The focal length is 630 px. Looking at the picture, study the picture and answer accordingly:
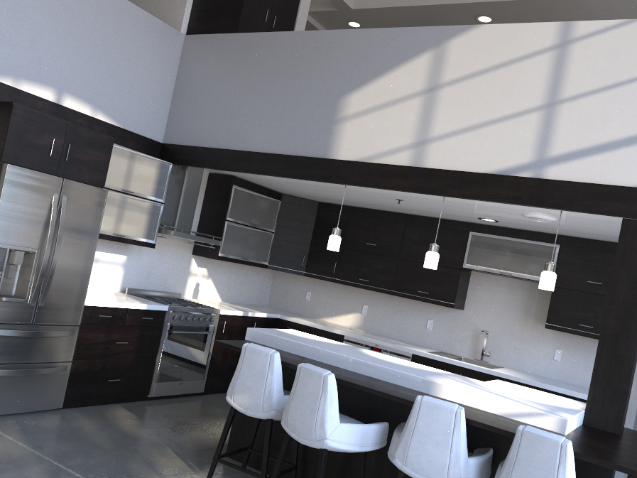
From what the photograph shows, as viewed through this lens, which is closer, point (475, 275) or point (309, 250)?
point (475, 275)

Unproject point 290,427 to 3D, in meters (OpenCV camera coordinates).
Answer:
(-0.16, 1.09, 3.60)

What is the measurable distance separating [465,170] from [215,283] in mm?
3619

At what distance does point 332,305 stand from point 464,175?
3459 millimetres

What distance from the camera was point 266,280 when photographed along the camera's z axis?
806 centimetres

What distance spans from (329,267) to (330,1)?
3139 millimetres

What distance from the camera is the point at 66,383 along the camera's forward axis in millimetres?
4884

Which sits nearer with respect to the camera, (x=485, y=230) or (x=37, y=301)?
(x=37, y=301)

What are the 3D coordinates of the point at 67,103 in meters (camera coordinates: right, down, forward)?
(-2.10, -1.14, 5.30)

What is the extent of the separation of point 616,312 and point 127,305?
12.2 ft

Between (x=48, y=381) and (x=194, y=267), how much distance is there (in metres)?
2.39

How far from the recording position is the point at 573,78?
429 cm

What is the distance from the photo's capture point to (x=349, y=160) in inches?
199

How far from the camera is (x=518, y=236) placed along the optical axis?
6.29 meters

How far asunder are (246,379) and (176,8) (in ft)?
13.6

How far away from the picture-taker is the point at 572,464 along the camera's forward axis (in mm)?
2959

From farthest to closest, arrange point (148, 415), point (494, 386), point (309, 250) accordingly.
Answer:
point (309, 250), point (148, 415), point (494, 386)

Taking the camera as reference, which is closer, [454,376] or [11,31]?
[454,376]

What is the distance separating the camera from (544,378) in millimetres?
6069

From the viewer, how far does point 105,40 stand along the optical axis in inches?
217

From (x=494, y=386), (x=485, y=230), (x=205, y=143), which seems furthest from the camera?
(x=485, y=230)

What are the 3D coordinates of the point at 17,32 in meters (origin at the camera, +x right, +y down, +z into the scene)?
(-2.31, -1.58, 4.86)

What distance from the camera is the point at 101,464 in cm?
396
